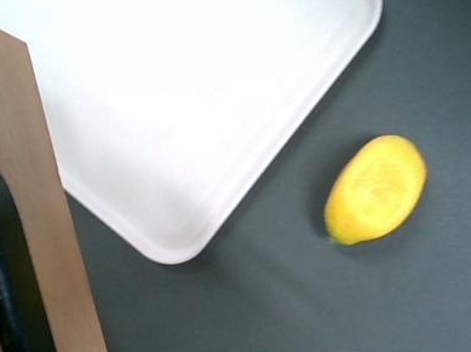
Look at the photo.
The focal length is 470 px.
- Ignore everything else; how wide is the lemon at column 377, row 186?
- about 55 mm
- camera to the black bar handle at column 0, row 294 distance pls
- about 107 mm
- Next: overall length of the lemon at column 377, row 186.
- about 84 mm
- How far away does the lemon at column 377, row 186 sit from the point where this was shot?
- about 314 mm
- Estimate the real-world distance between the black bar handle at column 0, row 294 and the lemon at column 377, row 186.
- about 257 mm
